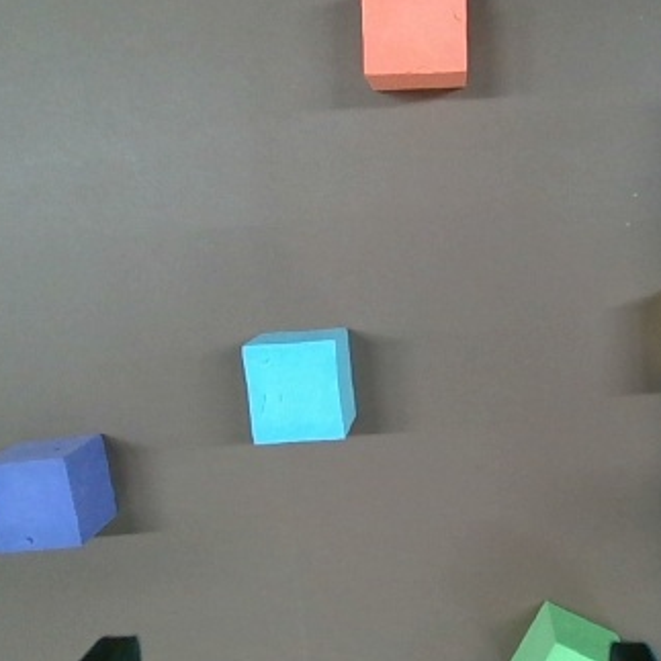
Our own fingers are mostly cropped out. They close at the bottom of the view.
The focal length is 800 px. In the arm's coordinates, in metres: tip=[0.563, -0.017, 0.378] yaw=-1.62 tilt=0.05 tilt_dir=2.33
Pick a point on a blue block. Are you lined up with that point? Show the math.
Blue block: pixel (46, 492)
Spot straight below the gripper: (433, 372)
Error right in the picture: about -0.248 m
Error up in the picture: about -0.067 m
Picture right, in the arm's axes = (cos(yaw), sin(yaw)) = (cos(-1.62), sin(-1.62)) = (-0.049, -0.999)
Picture up, in the arm's axes = (-sin(yaw), cos(yaw)) = (0.999, -0.049)
Move = error right * picture right + error up * picture up = -0.248 * (-0.049, -0.999) + (-0.067) * (0.999, -0.049) = (-0.055, 0.251) m
Goal = tip + move = (0.563, -0.017) + (-0.055, 0.251) = (0.508, 0.234) m
Distance to move = sqrt((-0.055)^2 + 0.251^2) = 0.257 m
Lined up (within 0.02 m)? 0.257 >= 0.02, so no
